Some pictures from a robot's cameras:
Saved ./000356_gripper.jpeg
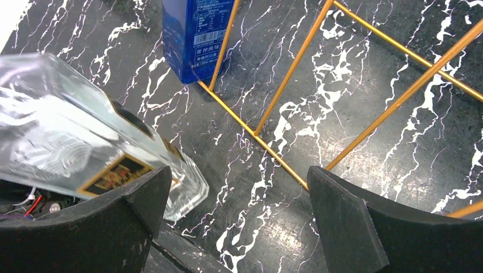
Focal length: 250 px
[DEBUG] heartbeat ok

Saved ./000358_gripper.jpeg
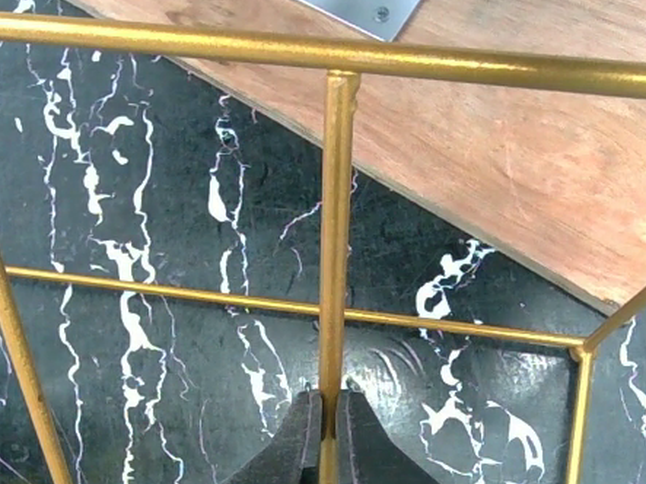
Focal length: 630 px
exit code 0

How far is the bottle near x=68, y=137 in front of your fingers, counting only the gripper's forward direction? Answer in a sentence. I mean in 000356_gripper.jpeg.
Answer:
In the gripper's forward direction, the gap from the tips to the bottle near x=68, y=137 measures 1.2 cm.
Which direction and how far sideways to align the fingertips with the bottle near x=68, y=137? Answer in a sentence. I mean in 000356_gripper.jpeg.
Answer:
The horizontal offset in the image from the tool tip to the bottle near x=68, y=137 is 9.4 cm to the left.
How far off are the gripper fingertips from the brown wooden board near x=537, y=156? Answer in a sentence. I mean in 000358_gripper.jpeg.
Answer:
From the fingertips, the distance to the brown wooden board near x=537, y=156 comes to 20.4 cm.
